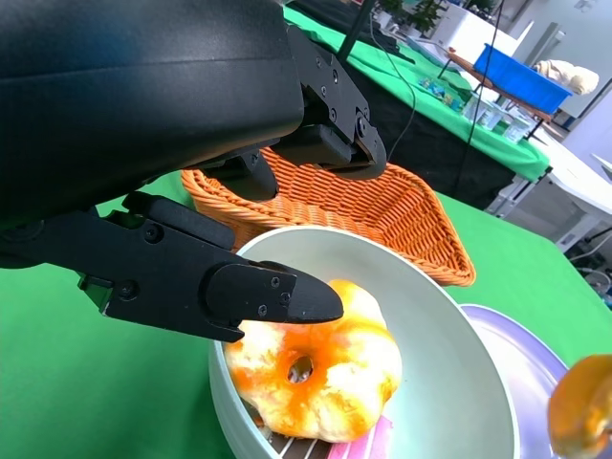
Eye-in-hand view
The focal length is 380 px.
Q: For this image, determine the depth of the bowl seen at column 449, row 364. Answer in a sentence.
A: The bowl seen at column 449, row 364 lies at roughly 28.5 cm from the camera.
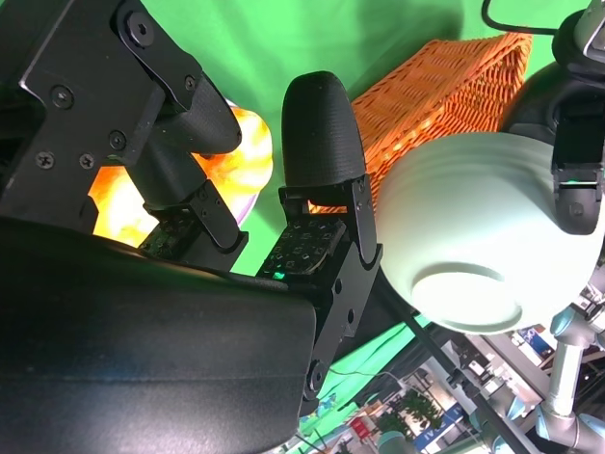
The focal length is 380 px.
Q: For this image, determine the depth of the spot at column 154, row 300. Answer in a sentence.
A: The spot at column 154, row 300 lies at roughly 5.0 cm from the camera.
